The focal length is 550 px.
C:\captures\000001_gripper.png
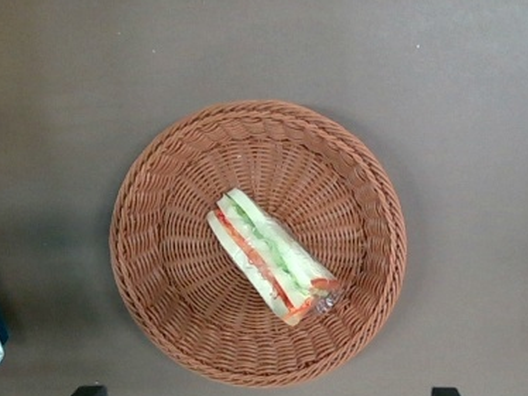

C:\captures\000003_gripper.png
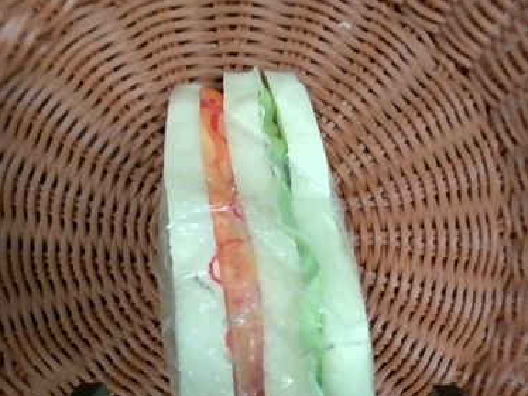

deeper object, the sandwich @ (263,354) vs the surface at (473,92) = the surface at (473,92)
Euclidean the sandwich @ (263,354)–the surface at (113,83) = 5 inches
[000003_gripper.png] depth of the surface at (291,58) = 8 inches
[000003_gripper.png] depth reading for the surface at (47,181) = 9 inches
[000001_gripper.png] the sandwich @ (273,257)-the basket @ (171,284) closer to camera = the sandwich
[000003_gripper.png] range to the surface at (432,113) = 8 inches
